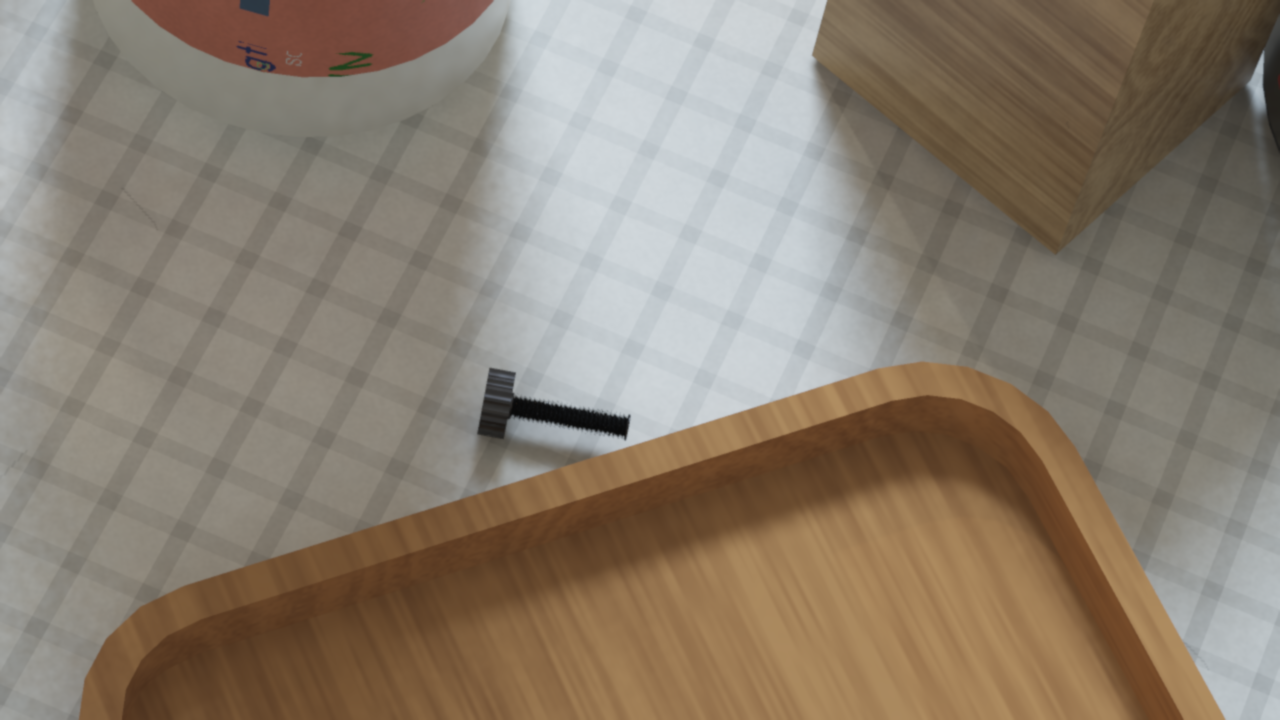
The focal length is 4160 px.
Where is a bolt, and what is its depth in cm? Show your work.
Pixel: (564, 415)
Edge pixels: (483, 400), (628, 428)
Apparent size = √((628 - 483)² + (428 - 400)²) = 148 px
Real size ≈ 2.1 cm
Depth = focal length × real size / apparent size = 4160 × 2.1 / 148 = 59.0 cm
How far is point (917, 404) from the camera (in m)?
0.586
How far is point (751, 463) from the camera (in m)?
0.581
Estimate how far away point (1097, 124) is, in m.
0.589
